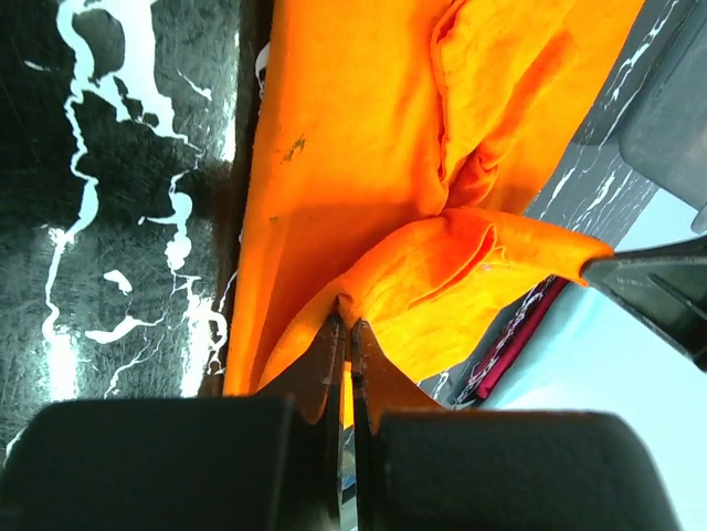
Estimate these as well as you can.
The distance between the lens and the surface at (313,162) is 14.5 centimeters.
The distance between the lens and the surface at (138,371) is 15.9 centimeters.
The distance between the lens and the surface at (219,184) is 13.5 centimeters.
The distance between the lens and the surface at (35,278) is 11.5 centimeters.
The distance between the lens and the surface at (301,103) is 12.8 centimeters.
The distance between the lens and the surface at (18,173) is 9.8 centimeters.
